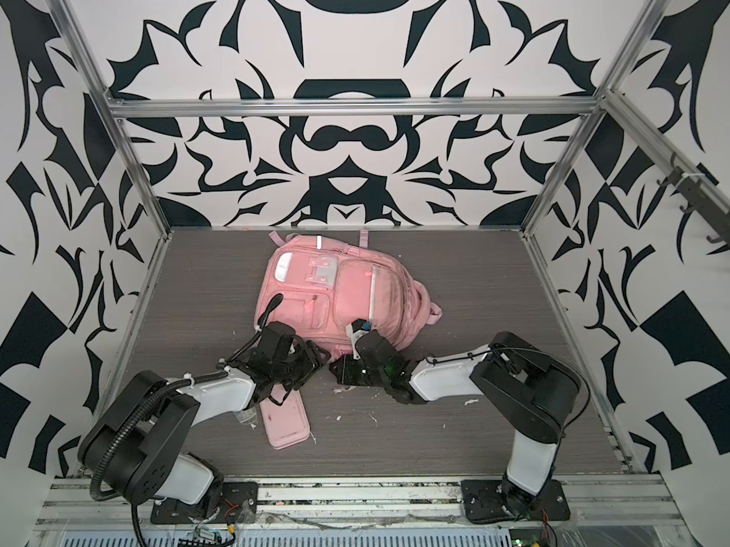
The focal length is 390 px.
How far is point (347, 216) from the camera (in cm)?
125.9
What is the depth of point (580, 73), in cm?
91.2
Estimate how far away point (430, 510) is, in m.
0.748
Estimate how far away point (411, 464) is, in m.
0.810
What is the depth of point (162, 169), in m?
1.114
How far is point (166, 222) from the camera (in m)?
1.262
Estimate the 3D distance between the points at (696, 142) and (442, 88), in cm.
51.0
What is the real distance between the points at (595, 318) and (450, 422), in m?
0.471
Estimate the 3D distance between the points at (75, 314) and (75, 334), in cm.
4.5
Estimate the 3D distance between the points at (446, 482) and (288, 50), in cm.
99.2
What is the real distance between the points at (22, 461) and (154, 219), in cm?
71.5
